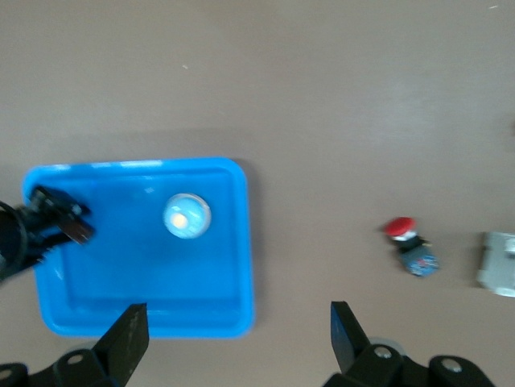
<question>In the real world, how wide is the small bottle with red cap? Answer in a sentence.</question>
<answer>A gripper closing on the small bottle with red cap needs an opening of about 37 mm.</answer>
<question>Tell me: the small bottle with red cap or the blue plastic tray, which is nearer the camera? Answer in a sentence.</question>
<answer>Between the small bottle with red cap and the blue plastic tray, the one that comes first in depth is the small bottle with red cap.</answer>
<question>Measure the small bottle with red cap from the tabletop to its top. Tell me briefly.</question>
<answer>The small bottle with red cap stands 31 mm high.</answer>
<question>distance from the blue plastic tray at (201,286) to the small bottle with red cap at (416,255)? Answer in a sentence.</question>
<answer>The estimated distance from the small bottle with red cap at (416,255) to the blue plastic tray at (201,286) is 310 mm.</answer>
